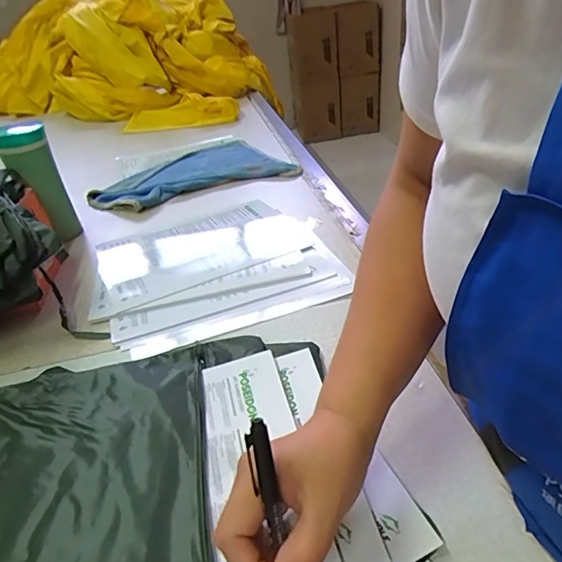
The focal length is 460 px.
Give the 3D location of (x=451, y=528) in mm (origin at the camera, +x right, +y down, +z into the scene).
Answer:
(119, 173, 322)

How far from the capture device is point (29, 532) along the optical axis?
33.0 cm

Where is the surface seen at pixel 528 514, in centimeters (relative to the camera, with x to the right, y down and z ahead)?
(16.1, 15.2, 30.0)

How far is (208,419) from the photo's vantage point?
1.326 feet

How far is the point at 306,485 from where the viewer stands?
26.3 centimetres

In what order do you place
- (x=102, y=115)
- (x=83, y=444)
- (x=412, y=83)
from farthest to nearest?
(x=102, y=115), (x=83, y=444), (x=412, y=83)

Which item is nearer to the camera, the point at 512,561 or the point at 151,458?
the point at 512,561

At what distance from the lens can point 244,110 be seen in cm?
144.3

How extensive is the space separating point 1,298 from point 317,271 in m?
0.37

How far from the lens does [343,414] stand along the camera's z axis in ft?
1.00

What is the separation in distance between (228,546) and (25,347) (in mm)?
403

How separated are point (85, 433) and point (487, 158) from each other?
14.81 inches

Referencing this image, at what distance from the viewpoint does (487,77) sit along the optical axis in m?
0.18

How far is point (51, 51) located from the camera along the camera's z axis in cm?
200.4

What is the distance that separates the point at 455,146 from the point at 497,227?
4.1 centimetres

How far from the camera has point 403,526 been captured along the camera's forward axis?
31.9 centimetres

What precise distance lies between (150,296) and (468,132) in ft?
1.58

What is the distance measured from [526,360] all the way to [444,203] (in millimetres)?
80

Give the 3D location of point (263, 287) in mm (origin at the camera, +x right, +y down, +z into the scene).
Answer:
(-22, 9, 594)

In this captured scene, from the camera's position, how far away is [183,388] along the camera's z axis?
1.420 feet

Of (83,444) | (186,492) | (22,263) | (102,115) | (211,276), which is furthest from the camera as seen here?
(102,115)

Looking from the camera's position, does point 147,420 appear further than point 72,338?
No
